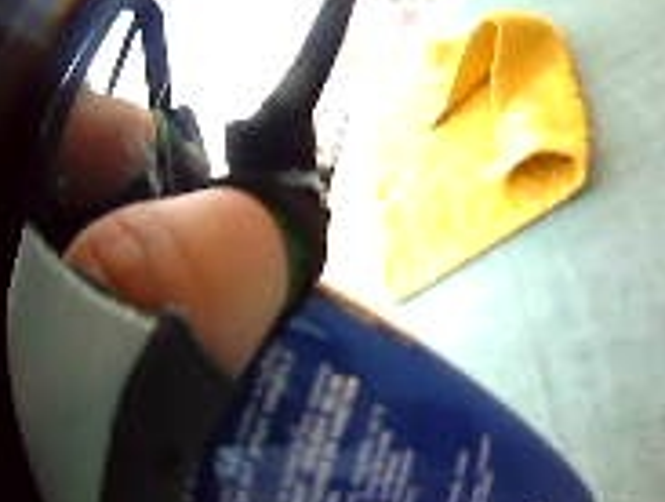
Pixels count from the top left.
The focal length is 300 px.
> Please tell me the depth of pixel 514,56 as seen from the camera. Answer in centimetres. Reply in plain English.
The distance from the camera to pixel 514,56 is 16 centimetres.
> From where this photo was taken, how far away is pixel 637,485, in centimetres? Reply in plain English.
The z-distance from the camera to pixel 637,485 is 5 centimetres.
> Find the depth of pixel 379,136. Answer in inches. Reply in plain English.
The distance between the lens and pixel 379,136 is 16 inches.
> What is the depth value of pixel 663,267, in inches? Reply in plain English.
Pixel 663,267 lies at roughly 3 inches from the camera.
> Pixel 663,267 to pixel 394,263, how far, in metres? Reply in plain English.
Measured point to point, pixel 663,267 and pixel 394,263 are 0.24 metres apart.
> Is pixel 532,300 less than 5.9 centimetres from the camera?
no
